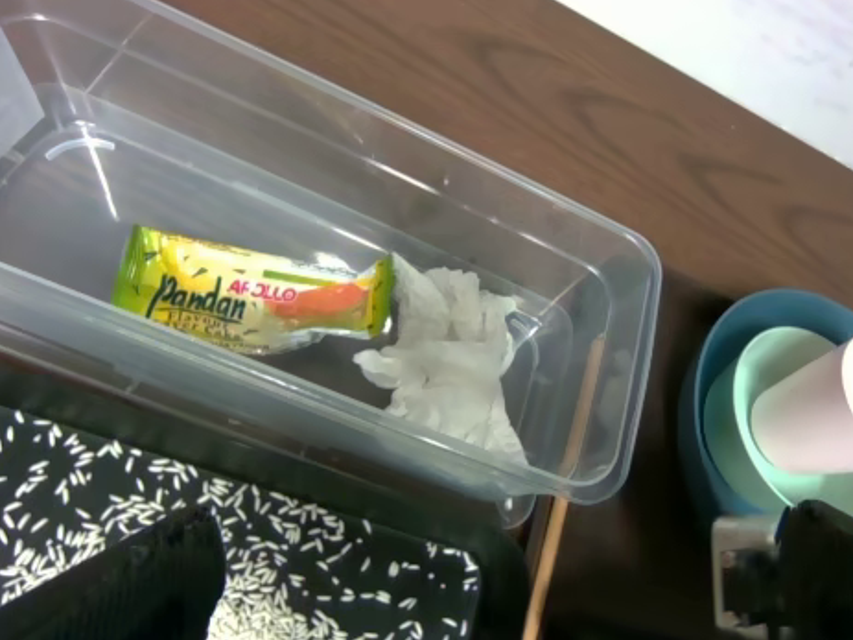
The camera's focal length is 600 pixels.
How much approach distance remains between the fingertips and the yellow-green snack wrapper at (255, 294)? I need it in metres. Around 0.209 m
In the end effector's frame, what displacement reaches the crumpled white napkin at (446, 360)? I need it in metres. Left 0.025 m, down 0.073 m, forward 0.185 m
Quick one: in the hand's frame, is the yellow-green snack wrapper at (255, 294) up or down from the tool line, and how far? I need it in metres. Down 0.048 m
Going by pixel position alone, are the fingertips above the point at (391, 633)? Yes
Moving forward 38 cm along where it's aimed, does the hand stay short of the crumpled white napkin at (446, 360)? No
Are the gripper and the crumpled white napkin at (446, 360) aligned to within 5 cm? No
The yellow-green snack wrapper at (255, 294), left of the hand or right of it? Left
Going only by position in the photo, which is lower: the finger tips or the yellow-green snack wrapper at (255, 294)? The finger tips
